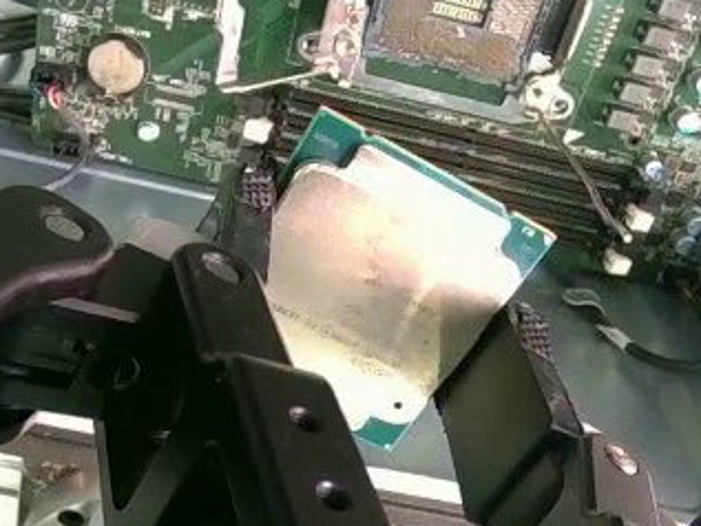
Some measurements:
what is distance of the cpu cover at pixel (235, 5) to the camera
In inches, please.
12.0 in
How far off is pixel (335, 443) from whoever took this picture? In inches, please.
3.4 in
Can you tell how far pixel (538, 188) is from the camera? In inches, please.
13.5 in
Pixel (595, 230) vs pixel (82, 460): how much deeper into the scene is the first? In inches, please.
5.2 in
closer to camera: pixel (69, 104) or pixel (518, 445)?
pixel (518, 445)
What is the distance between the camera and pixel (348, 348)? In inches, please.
6.1 in
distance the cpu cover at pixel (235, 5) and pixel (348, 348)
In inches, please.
7.4 in
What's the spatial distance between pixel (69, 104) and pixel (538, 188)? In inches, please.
7.1 in
